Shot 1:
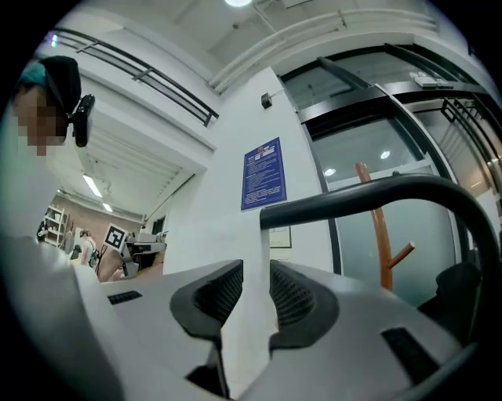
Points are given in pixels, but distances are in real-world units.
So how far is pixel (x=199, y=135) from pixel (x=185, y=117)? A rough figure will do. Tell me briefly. Just about 27 cm.
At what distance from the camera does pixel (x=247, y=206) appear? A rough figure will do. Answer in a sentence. That's 70 cm.
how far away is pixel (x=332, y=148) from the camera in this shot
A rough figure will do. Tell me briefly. 88 cm.
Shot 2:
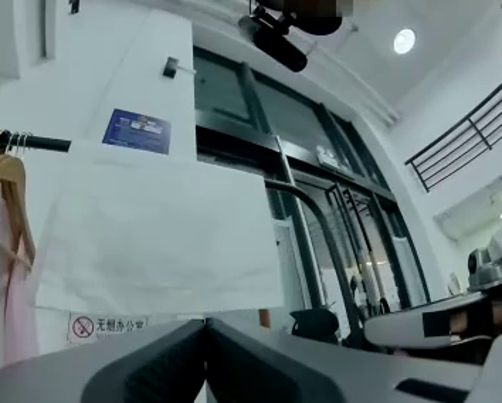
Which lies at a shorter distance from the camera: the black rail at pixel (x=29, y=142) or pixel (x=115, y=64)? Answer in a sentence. The black rail at pixel (x=29, y=142) is nearer the lens.
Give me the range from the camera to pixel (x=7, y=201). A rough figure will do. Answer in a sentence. It's about 22 cm away.
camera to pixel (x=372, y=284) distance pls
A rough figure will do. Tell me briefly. Roughly 190 cm from the viewpoint.
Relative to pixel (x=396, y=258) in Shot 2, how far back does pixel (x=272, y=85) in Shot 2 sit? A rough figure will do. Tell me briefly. Just about 100 cm.
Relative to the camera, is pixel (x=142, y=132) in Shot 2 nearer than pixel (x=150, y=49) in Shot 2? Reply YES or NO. YES.
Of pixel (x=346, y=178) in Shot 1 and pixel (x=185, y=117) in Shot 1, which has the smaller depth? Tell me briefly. Going with pixel (x=346, y=178) in Shot 1.
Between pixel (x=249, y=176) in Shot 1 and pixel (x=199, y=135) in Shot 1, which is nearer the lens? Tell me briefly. Pixel (x=249, y=176) in Shot 1, I think.
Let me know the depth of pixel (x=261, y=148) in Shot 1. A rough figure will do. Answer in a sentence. Its depth is about 79 cm.
